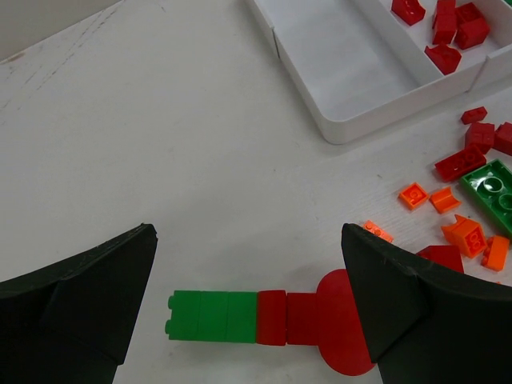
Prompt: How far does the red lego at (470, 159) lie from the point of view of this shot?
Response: Around 0.247 m

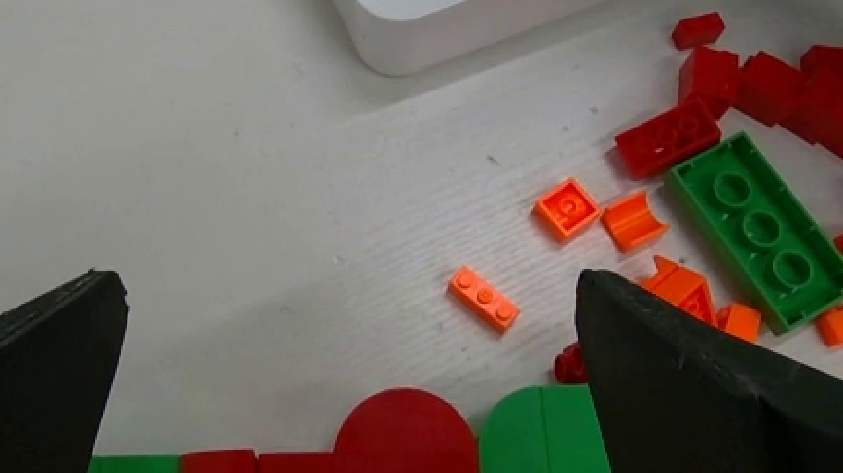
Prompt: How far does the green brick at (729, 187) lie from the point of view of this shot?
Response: Around 0.262 m

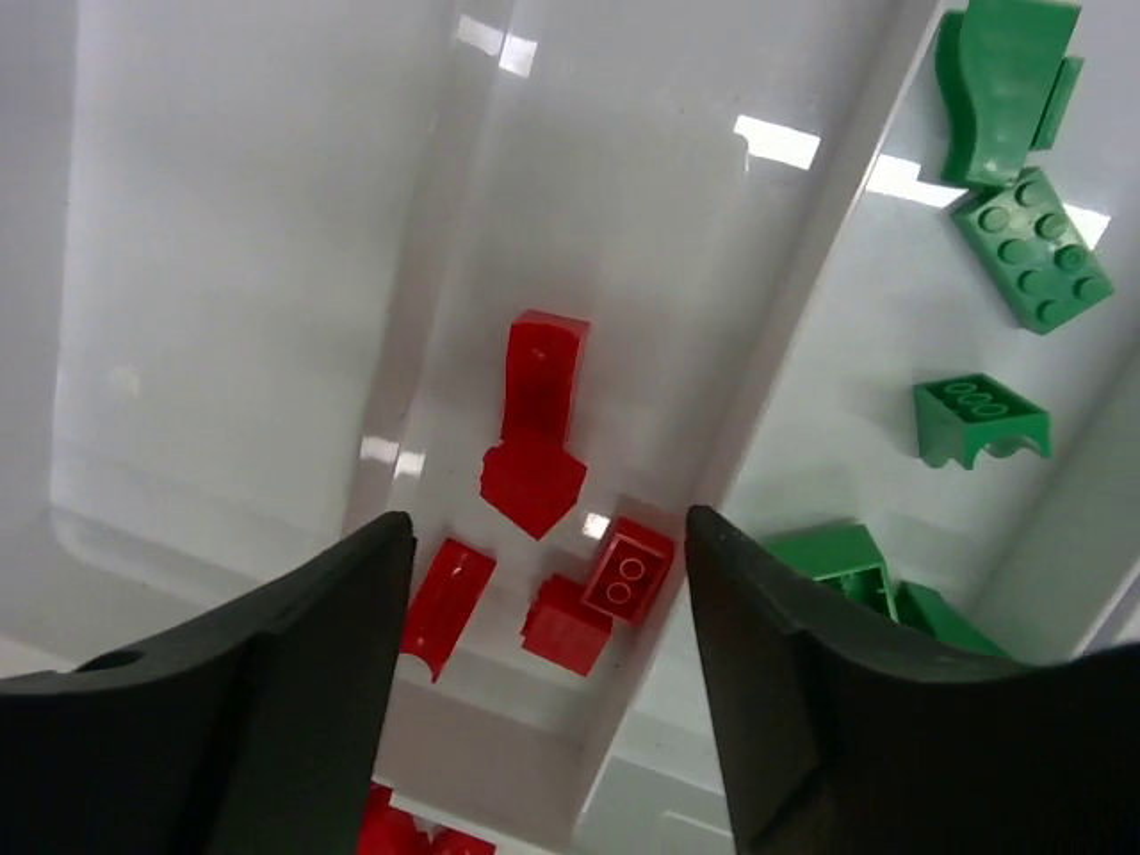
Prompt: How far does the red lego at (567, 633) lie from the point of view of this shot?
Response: Around 0.186 m

